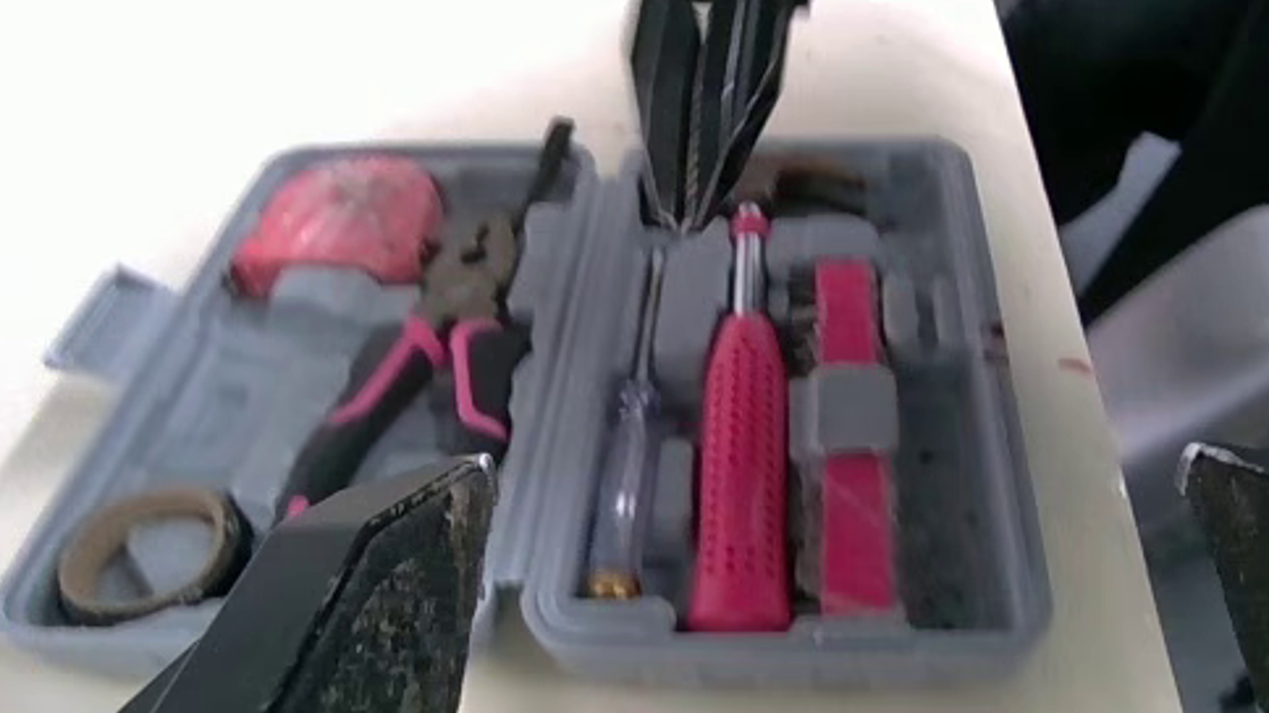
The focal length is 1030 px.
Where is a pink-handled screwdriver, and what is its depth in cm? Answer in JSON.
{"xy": [740, 444], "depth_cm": 25.7}
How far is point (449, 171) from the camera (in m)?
0.351
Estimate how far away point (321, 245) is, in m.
0.330
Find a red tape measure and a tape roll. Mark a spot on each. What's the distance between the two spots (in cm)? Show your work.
Red tape measure: at (334, 221), depth ≈ 33.7 cm
Tape roll: at (137, 549), depth ≈ 25.1 cm
Difference across the image ≈ 9.5 cm
Depth difference = 33.7 − 25.1 = 8.6 cm
Total distance = √(difference across the image² + depth difference²) = √(9.5² + 8.6²) = 12.8 cm
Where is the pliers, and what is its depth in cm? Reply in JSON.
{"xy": [420, 368], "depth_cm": 28.4}
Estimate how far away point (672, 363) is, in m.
0.284
